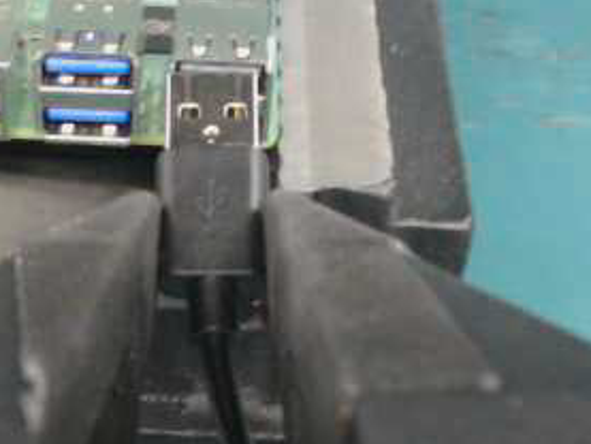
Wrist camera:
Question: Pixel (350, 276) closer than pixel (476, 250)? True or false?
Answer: True.

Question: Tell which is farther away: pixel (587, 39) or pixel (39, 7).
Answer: Pixel (587, 39).

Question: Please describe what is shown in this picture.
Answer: Two dark gripper fingers hold a black cable connector that is lined up with a port on a green circuit board, beside a teal surface.

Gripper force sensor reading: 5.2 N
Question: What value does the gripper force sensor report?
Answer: The gripper force sensor reports 5.2 N.

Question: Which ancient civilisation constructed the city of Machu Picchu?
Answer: Machu Picchu was constructed by the Inca civilisation.

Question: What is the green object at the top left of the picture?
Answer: A circuit board

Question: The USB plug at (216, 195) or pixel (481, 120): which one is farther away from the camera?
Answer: Pixel (481, 120).

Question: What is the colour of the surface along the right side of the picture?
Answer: Teal

